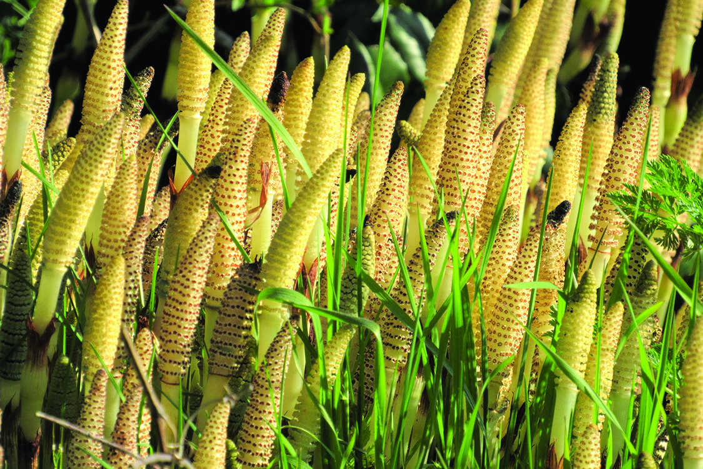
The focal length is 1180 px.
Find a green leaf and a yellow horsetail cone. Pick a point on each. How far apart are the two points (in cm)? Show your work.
Green leaf: at (247, 94), depth ≈ 41.1 cm
Yellow horsetail cone: at (184, 317), depth ≈ 40.8 cm
Gap in the image plane ≈ 8.1 cm
Depth gap = 41.1 - 40.8 = 0.3 cm
Straight-line distance = sqrt(gap in the image plane^2 + depth gap^2) = sqrt(8.1^2 + 0.3^2) = 8.1 cm
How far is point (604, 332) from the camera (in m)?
0.43
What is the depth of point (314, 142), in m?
0.47
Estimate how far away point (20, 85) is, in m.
0.48
